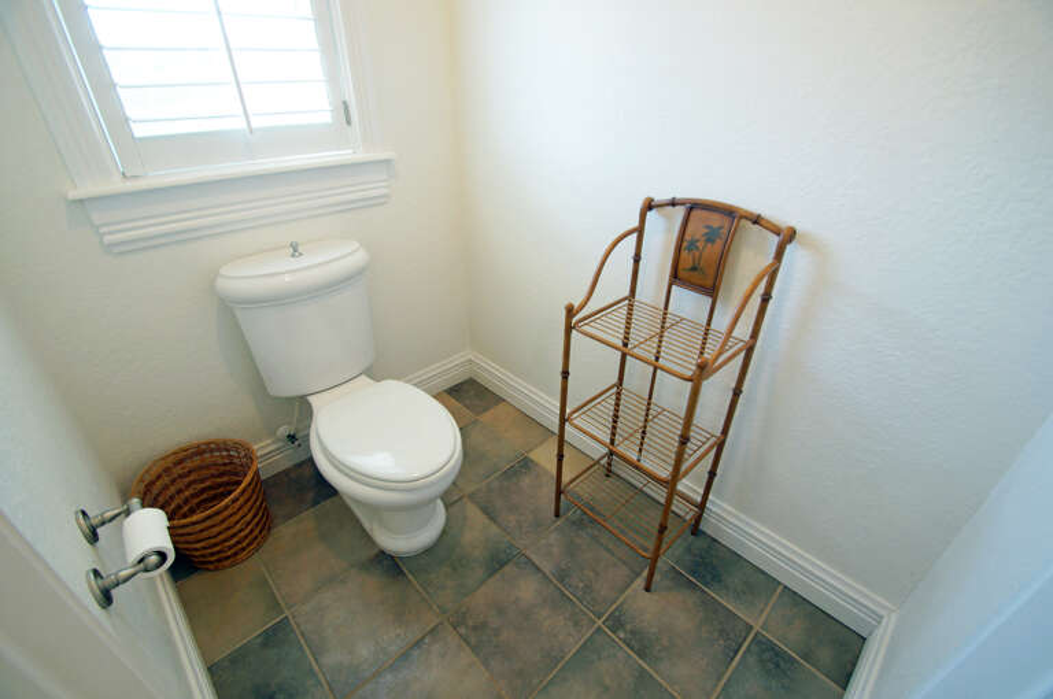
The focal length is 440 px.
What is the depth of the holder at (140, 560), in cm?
77.6
